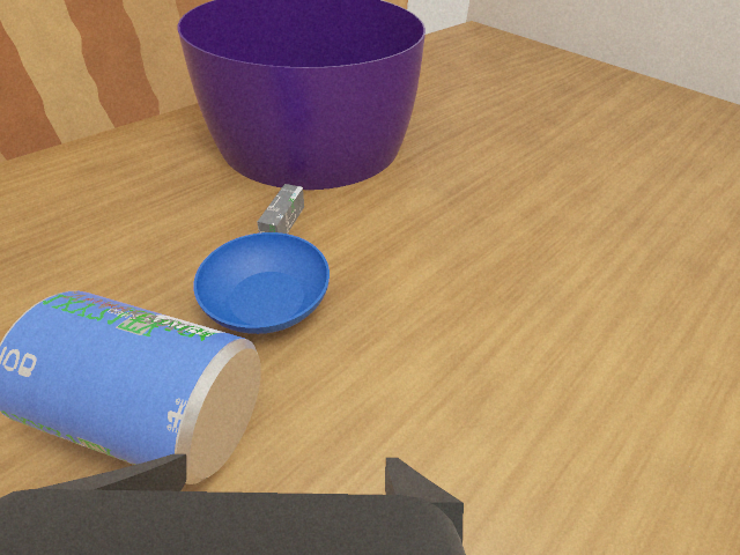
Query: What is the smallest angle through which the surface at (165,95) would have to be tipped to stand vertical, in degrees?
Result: 0°
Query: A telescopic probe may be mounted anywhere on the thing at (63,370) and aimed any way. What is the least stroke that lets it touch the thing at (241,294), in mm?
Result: 19 millimetres
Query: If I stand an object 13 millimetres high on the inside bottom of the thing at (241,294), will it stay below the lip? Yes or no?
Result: yes
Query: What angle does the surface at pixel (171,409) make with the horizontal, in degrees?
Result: 34°
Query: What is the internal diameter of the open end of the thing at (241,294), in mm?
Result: 89 millimetres
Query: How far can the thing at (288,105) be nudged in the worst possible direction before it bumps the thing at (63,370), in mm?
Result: 190 millimetres
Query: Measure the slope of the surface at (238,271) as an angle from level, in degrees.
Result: 37°
